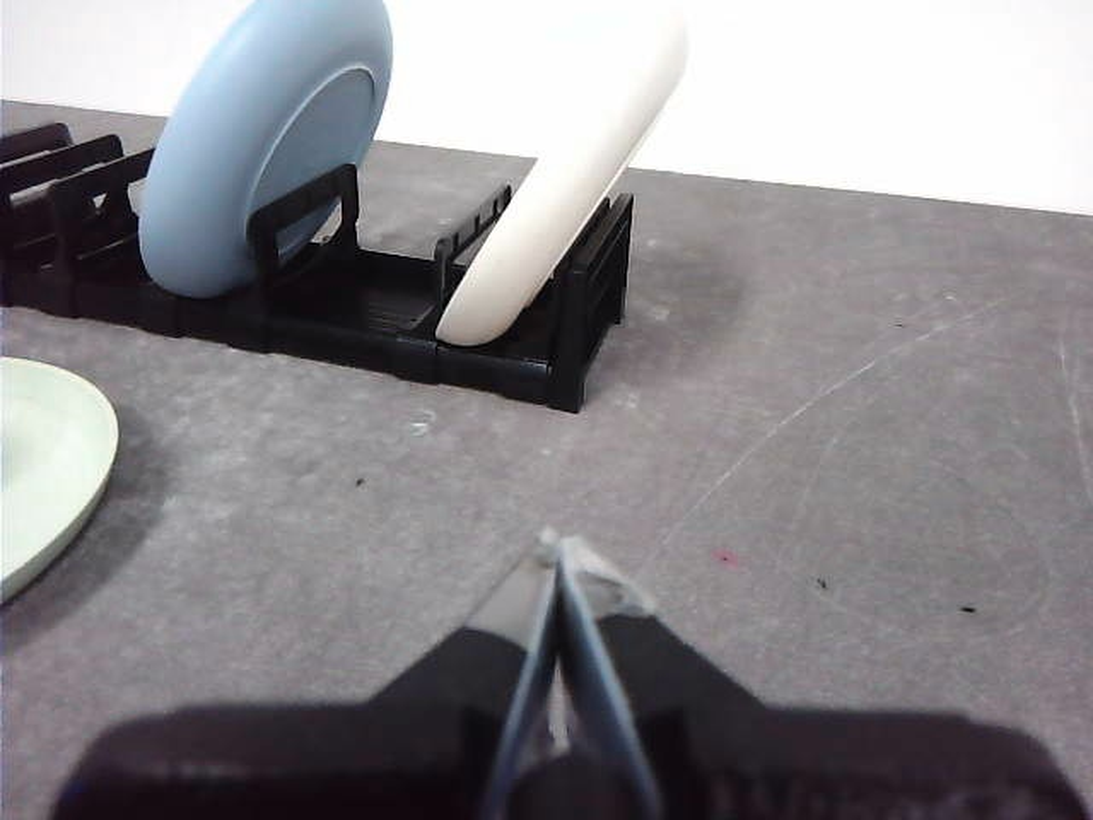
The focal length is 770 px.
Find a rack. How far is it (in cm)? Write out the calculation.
Pixel: (350, 306)
Opposite edges: (295, 355), (318, 177)
Apparent size = √((318 - 295)² + (355 - 177)²) = 179 px
Actual size ≈ 10.4 cm
Depth = focal length · actual size / apparent size = 770 · 10.4 / 179 = 44.7 cm
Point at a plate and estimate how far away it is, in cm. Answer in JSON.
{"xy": [282, 103], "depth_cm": 34.9}
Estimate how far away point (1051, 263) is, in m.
0.57
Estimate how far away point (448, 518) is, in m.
0.32
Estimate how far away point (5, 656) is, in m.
0.25
